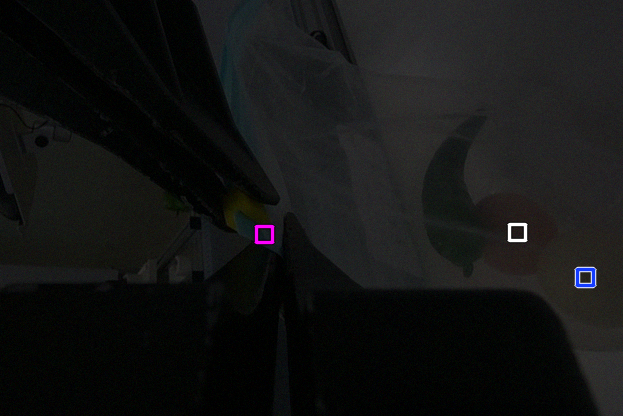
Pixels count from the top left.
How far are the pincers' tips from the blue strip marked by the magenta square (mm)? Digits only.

32

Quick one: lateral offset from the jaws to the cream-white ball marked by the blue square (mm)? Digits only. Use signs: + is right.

+203

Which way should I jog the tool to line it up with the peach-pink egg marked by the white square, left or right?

right

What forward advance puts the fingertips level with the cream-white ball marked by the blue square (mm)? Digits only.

38

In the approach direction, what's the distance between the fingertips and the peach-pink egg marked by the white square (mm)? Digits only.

88

